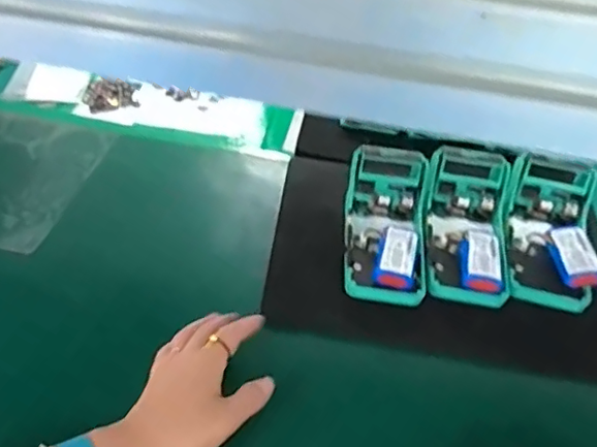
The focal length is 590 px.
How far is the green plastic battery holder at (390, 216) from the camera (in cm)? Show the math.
Edges: (386, 147), (383, 303)
Physical span ~ 15.6 cm
Apparent span = sqrt((386 - 383)**2 + (303 - 147)**2) = 156 px
Distance from the camera = focal length * physical span / apparent span = 590 * 15.6 / 156 = 59.0 cm
